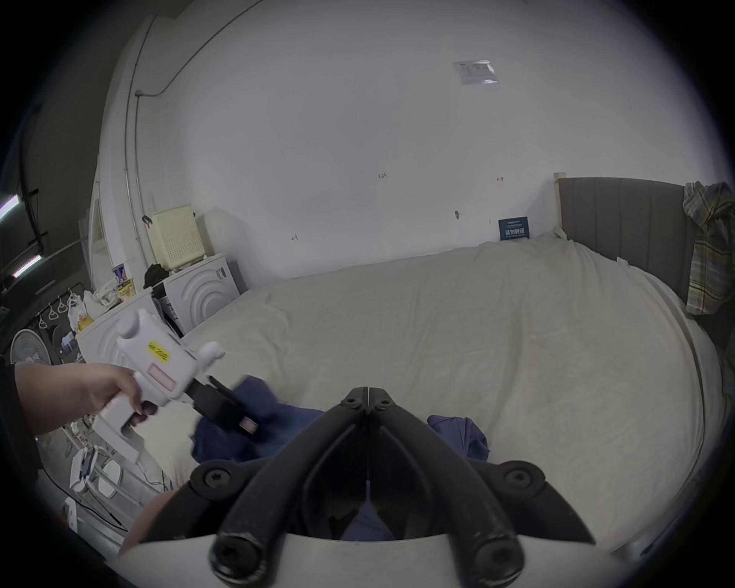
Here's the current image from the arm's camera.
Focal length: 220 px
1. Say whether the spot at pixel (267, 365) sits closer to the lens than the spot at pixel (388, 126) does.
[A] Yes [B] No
[A] Yes
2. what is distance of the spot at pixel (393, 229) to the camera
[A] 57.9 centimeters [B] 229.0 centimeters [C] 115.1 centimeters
[C] 115.1 centimeters
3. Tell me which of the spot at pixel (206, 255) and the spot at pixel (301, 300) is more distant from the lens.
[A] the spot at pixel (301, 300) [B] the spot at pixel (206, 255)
[B] the spot at pixel (206, 255)
